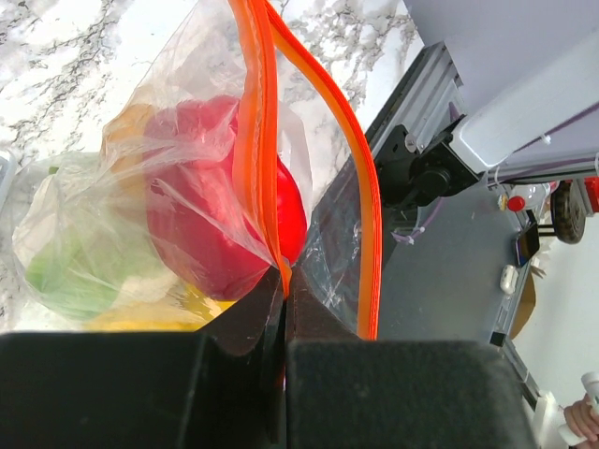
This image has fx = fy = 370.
Please tell me the depth of pixel column 297, row 313 as seen from the camera. Measure in inches. Return JSON.
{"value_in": 4}

depth of pixel column 403, row 197
Measure in inches. Return JSON.
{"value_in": 19}

Say whether pixel column 293, row 108 is located less than 32 inches from the camera that shot this. Return JSON.
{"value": true}

depth from camera for pixel column 135, row 54
Measure in inches. Return JSON.
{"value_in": 13}

How far away from the viewer does pixel column 402, row 328 sit? Measure in inches. Return JSON.
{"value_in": 22}

Find the depth of pixel column 120, row 17. Measure in inches. Return JSON.
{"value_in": 12}

Let me know the depth of pixel column 19, row 70. Measure in inches. Return JSON.
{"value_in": 10}

